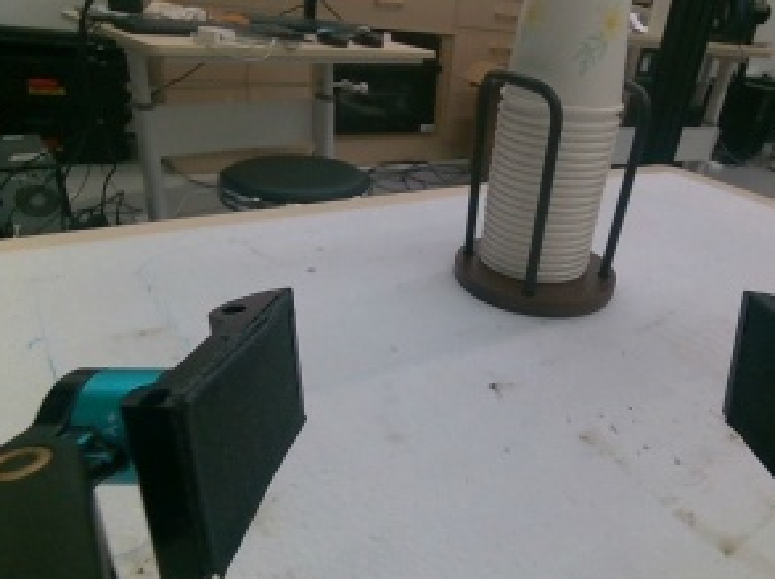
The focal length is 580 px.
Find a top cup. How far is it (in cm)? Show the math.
Pixel: (570, 46)
Edge pixels: (513, 45), (624, 56)
Apparent size = √((624 − 513)² + (56 − 45)²) = 112 px
Physical size ≈ 6.0 cm
Distance = focal length × physical size / apparent size = 580 × 6.0 / 112 = 31.1 cm
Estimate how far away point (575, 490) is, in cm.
22.6
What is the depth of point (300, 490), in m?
0.211
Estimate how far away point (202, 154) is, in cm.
207.9
